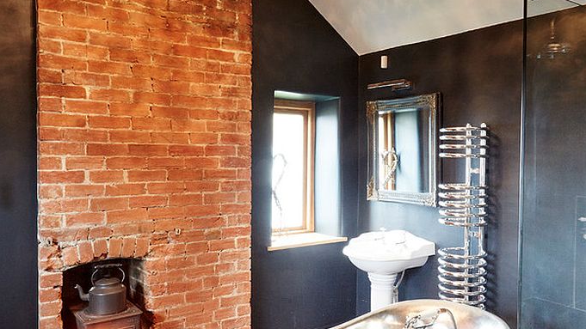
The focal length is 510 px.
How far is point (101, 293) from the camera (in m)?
2.811
